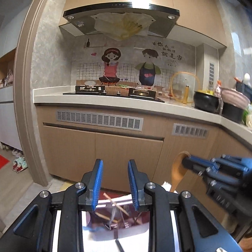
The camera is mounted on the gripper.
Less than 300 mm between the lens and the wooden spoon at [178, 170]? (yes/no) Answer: yes
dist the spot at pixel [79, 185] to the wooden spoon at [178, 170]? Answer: 156 mm
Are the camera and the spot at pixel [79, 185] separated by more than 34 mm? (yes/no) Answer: yes
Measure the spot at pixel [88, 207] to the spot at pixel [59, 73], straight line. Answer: 1243 mm
